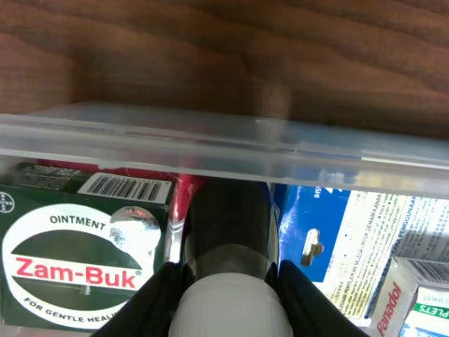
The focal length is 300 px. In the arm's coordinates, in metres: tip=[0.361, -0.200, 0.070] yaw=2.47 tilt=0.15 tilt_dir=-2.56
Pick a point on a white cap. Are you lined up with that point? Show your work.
White cap: pixel (230, 304)
Where the gripper would land: (213, 184)
Offset right in the picture ≈ 0.002 m
Offset up in the picture ≈ 0.013 m (as if seen from straight overhead; perspective puts the point's pixel below the landing spot)
Picture right, in the arm's axes = (cos(yaw), sin(yaw)) = (cos(2.47), sin(2.47)) = (-0.783, 0.622)
Picture up, in the arm's axes = (-sin(yaw), cos(yaw)) = (-0.622, -0.783)
Move = offset right × picture right + offset up × picture up = 0.002 × (-0.783, 0.622) + 0.013 × (-0.622, -0.783) = (-0.010, -0.009) m
New position = tip + move = (0.361, -0.200) + (-0.010, -0.009) = (0.351, -0.209) m
Distance to move = √((-0.010)² + (-0.009)²) = 0.013 m
Lined up (within 0.02 m)? 0.013 < 0.02, so yes
